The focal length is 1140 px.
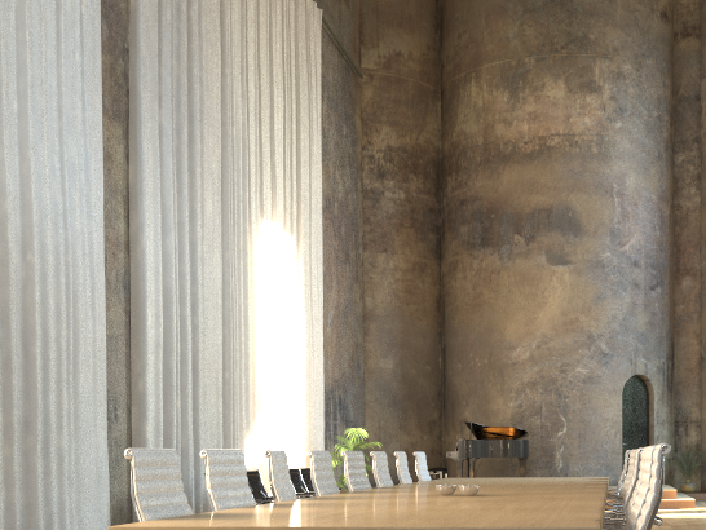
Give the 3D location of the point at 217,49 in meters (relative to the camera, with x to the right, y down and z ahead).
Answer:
(-1.69, -2.67, 15.51)

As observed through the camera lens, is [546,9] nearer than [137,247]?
No

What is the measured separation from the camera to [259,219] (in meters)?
16.7

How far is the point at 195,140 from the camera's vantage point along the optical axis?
14.4 m

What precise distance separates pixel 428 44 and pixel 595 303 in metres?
6.95

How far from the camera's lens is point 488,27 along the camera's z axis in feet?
80.5

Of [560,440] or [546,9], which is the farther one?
[546,9]

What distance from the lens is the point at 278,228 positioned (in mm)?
17474

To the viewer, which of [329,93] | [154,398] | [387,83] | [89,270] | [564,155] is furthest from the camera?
[387,83]

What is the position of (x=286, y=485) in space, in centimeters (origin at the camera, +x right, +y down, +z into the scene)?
(-36, 116, 601)

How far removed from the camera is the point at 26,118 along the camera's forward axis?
10362mm

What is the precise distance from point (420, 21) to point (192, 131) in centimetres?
1245

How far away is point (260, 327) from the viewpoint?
16.4 m

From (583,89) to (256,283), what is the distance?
10.1 metres

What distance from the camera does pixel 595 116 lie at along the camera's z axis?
77.3 ft

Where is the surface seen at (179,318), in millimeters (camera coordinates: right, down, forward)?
(-1994, 630, 13400)

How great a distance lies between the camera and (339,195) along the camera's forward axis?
22.4 meters

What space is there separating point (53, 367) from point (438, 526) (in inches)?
300

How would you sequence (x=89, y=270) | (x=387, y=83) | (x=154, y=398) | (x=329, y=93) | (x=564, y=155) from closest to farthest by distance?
(x=89, y=270) < (x=154, y=398) < (x=329, y=93) < (x=564, y=155) < (x=387, y=83)

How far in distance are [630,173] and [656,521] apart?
808 inches

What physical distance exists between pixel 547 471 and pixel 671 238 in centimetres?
582

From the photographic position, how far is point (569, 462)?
2241cm
